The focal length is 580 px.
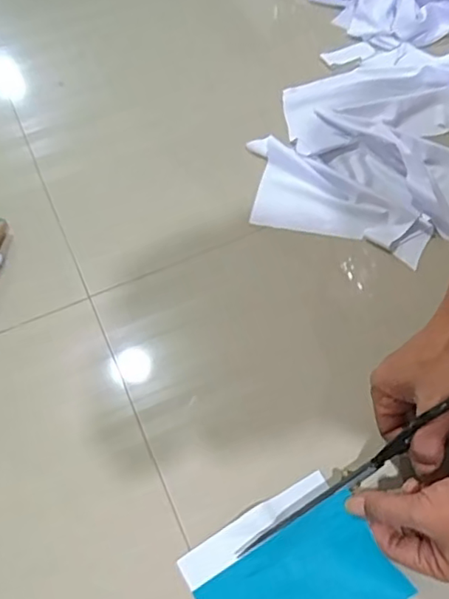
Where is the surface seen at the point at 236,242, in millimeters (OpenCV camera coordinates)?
(15, -61, 642)

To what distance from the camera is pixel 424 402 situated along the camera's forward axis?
16.24 inches

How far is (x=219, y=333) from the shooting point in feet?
2.124

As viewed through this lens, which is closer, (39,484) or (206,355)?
(39,484)

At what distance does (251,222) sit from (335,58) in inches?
11.43

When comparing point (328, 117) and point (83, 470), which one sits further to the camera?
point (328, 117)

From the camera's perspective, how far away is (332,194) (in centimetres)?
65.6

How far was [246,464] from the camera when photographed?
0.505 m

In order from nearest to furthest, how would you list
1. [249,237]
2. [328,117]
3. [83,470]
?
1. [83,470]
2. [249,237]
3. [328,117]

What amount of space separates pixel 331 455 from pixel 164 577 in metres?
0.184

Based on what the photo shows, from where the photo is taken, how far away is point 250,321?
64.9 cm

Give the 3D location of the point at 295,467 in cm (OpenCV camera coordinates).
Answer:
(6.3, 14.8, 50.1)

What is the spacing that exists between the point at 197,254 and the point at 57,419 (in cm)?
22.1

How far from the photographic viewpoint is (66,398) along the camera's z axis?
1.952 feet

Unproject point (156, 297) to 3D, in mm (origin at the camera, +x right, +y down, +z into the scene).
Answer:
(-71, -1, 637)

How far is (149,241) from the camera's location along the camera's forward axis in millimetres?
706

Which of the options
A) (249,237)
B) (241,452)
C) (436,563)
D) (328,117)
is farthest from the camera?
(328,117)

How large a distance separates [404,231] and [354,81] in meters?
0.248

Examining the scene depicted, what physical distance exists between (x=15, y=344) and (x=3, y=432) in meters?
0.086

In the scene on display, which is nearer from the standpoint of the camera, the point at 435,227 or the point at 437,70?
the point at 435,227

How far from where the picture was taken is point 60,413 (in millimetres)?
589

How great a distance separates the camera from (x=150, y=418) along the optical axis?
623 mm

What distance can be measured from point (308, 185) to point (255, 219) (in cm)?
7.6
